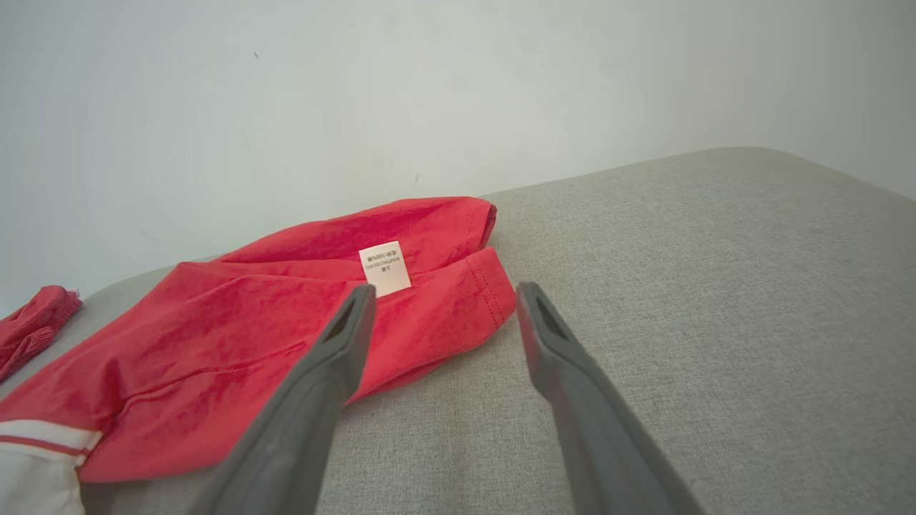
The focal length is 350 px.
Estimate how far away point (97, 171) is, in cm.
64.0
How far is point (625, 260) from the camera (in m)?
0.27
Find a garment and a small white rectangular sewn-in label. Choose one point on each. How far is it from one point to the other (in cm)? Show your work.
Garment: at (157, 390), depth ≈ 21.0 cm
Small white rectangular sewn-in label: at (380, 258), depth ≈ 24.0 cm
Gap in the image plane ≈ 15.7 cm
Depth gap = 24.0 − 21.0 = 3.0 cm
Total distance = √(gap in the image plane² + depth gap²) = √(15.7² + 3.0²) = 16.0 cm
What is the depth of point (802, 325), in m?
0.19
